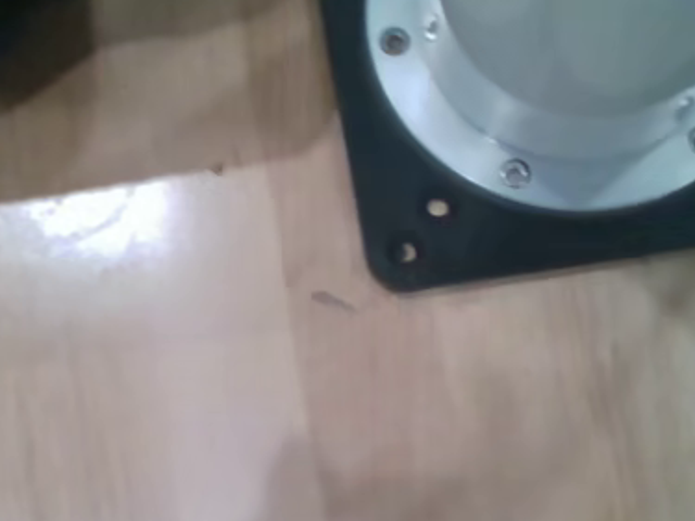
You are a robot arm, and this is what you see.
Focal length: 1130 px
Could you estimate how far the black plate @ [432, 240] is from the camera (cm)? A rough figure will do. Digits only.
34
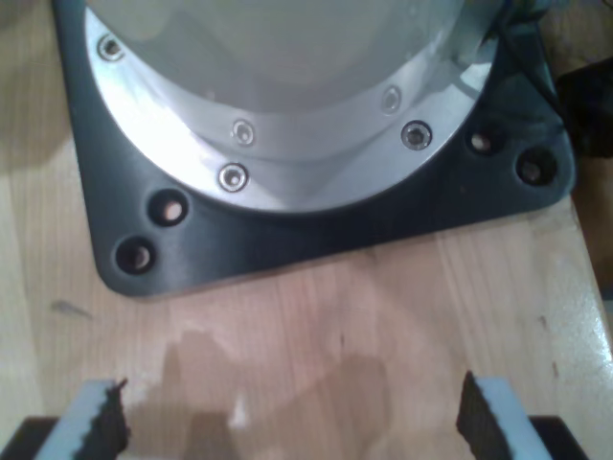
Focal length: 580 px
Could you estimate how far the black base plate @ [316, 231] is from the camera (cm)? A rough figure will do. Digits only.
18
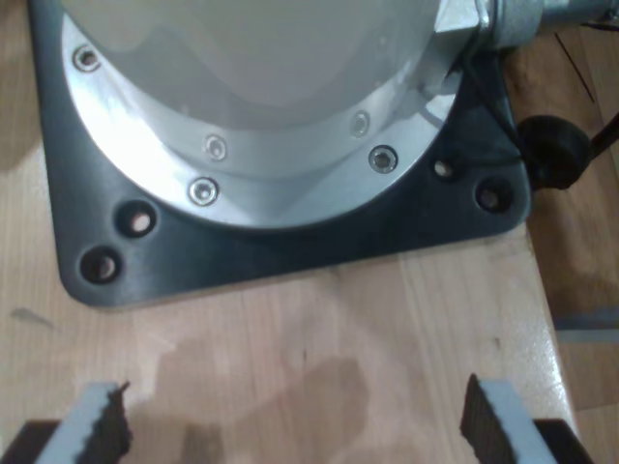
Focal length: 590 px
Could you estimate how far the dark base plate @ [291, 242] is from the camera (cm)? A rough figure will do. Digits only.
18
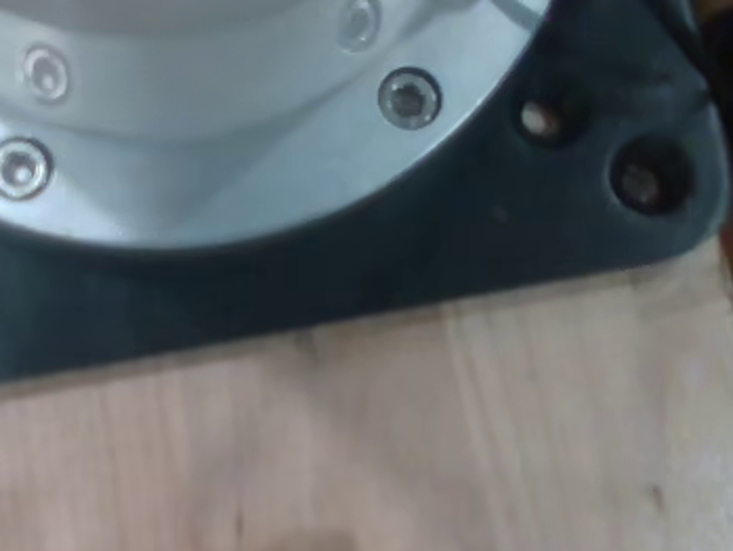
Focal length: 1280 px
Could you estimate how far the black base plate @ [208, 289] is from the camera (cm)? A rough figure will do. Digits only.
18
